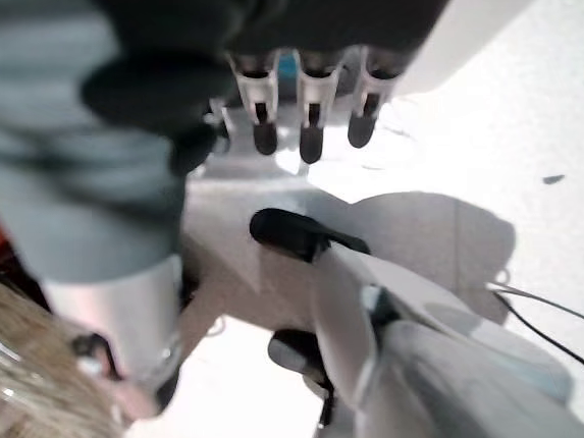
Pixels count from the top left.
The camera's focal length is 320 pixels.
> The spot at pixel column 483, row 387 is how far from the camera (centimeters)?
~12.1 cm
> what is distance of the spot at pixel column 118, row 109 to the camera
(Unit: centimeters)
~6.6 cm
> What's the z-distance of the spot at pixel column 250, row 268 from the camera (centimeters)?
~58.7 cm
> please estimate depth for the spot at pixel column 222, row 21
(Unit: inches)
~2.7 in
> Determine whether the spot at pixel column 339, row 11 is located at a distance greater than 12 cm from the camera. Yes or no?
no
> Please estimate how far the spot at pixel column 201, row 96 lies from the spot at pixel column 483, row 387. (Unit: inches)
~5.5 in
